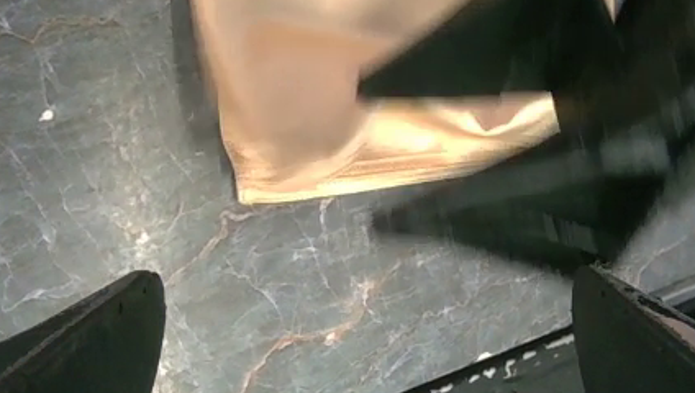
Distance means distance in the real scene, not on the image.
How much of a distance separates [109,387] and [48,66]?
16.4 cm

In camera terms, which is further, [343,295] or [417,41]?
[343,295]

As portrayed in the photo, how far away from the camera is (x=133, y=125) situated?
10.58 inches

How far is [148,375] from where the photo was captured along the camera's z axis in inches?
5.53

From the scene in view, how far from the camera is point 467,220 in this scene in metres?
0.237

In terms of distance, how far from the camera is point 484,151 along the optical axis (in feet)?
1.200

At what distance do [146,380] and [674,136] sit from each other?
14.7 centimetres

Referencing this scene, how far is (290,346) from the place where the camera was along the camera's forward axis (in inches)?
12.84

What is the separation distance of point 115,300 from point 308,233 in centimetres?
19.8

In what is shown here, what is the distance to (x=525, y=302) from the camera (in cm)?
41.4

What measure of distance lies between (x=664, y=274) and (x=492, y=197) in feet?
1.069

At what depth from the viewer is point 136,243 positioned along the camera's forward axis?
27.7 centimetres

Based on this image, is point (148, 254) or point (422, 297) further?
point (422, 297)

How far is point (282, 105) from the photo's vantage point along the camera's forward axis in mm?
302

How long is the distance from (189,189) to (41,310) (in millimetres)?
70

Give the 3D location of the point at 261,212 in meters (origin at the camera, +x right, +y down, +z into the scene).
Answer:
(-0.037, 0.007, 0.305)

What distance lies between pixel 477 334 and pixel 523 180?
0.193 m

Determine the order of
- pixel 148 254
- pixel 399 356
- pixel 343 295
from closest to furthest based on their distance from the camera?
1. pixel 148 254
2. pixel 343 295
3. pixel 399 356

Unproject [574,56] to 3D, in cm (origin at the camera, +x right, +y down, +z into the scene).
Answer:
(8.5, -5.2, 26.2)

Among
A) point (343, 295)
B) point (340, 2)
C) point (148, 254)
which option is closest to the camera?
point (148, 254)

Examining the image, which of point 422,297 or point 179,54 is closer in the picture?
point 179,54

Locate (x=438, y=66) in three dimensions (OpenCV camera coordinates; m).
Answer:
(0.034, -0.049, 0.267)

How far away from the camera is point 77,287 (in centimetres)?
26.8
